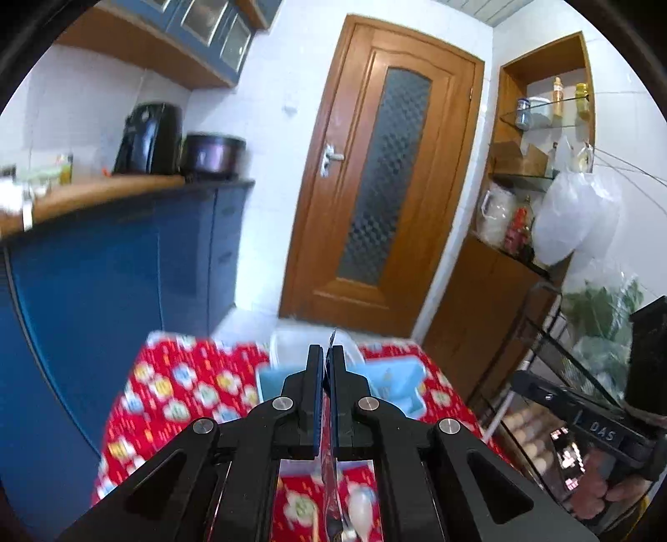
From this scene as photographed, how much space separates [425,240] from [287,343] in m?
1.214

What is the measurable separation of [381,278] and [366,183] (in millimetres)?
546

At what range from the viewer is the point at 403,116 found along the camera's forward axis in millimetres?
1120

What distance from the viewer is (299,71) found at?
3.332 ft

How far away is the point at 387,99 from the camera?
3.546 ft

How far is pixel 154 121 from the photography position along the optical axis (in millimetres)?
579

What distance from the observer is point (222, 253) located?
117.4 cm

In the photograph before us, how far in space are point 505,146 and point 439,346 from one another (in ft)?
3.557

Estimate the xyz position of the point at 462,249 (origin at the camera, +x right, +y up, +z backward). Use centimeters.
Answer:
(71.3, 19.2, -124.0)

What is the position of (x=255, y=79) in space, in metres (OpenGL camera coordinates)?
(-0.397, 1.128, -1.028)

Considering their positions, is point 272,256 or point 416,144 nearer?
point 416,144

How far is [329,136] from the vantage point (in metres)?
1.172

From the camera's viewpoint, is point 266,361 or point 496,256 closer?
point 266,361

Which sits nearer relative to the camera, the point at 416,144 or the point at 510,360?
the point at 510,360

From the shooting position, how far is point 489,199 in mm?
1048

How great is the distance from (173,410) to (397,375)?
30.9cm

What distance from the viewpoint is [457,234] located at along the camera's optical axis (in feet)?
4.361

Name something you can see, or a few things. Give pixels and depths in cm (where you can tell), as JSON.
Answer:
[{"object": "wire rack", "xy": [575, 355]}, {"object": "light blue utensil box", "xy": [396, 380], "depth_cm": 30.4}, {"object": "metal knife", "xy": [332, 480]}, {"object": "wooden door", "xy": [384, 188], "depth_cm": 128.5}]
